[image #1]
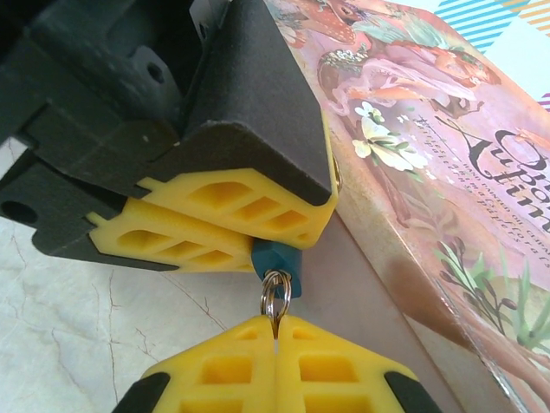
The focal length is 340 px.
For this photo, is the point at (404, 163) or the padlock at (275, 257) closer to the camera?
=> The padlock at (275, 257)
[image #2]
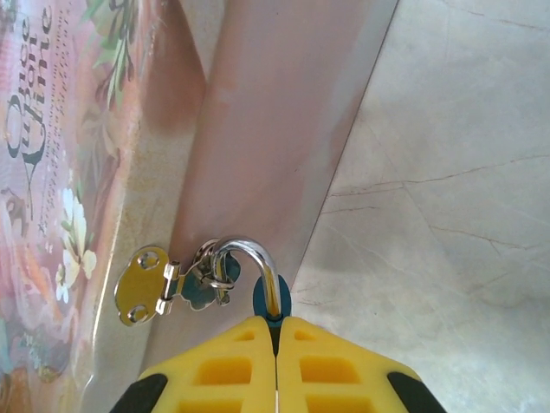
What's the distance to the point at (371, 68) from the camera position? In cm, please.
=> 12.7 cm
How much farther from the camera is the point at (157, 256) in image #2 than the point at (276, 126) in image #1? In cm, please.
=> 2.6 cm
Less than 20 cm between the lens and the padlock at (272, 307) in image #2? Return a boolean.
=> True
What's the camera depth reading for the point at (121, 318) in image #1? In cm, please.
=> 13.6 cm
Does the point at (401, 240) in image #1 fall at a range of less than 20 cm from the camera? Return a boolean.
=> True
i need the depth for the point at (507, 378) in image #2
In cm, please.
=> 9.9 cm
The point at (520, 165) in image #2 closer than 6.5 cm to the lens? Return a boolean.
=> False
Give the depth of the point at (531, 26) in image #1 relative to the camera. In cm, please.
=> 39.5 cm
